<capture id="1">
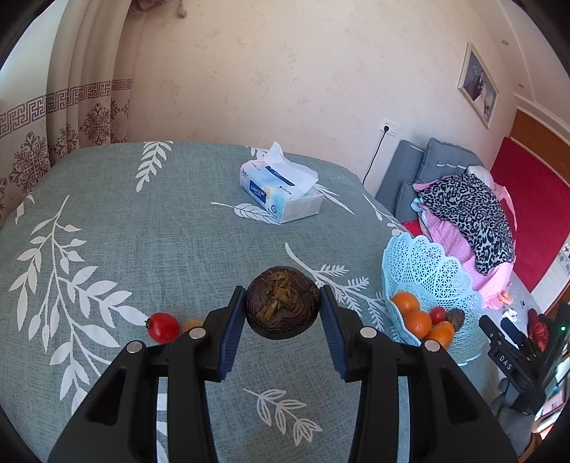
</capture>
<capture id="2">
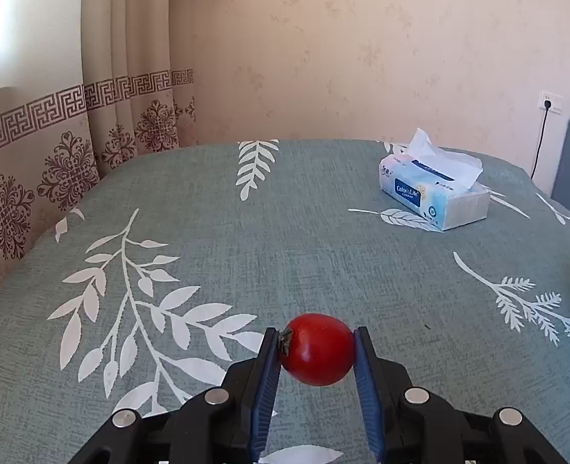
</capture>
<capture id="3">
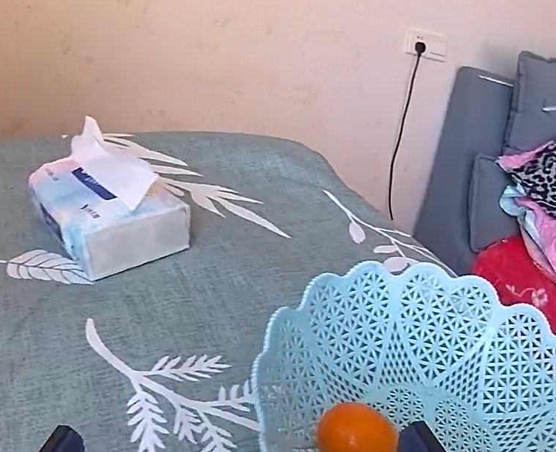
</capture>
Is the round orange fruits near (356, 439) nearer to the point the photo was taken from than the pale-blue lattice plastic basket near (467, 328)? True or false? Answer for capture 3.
True.
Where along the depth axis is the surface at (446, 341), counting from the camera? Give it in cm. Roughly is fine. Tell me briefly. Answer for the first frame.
17 cm, roughly.
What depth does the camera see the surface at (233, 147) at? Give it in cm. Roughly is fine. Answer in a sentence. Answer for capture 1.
I'd say 45 cm.
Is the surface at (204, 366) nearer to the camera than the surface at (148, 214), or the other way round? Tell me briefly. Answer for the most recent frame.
Should be the surface at (204, 366).
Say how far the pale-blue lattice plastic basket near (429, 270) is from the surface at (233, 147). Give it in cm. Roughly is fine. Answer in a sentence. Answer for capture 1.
I get 46 cm.
